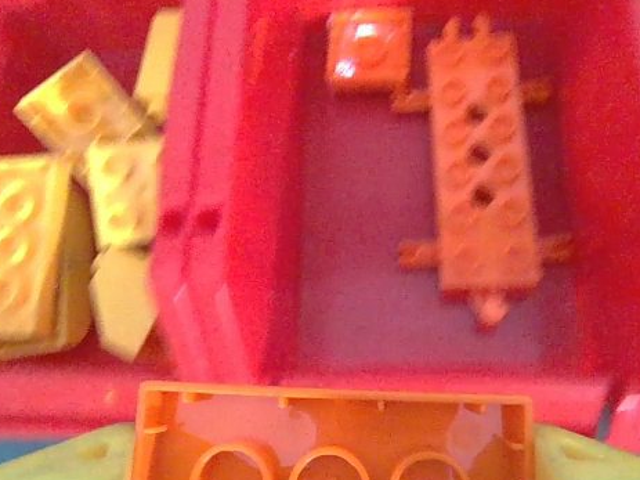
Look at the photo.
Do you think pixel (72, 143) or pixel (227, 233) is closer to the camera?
pixel (227, 233)
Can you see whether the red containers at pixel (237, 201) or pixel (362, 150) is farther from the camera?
pixel (362, 150)
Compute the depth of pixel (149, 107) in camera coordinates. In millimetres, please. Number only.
206
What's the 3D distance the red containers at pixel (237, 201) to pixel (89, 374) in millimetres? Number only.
74
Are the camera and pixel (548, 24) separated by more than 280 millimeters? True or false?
false
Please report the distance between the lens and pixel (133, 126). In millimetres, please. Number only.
206
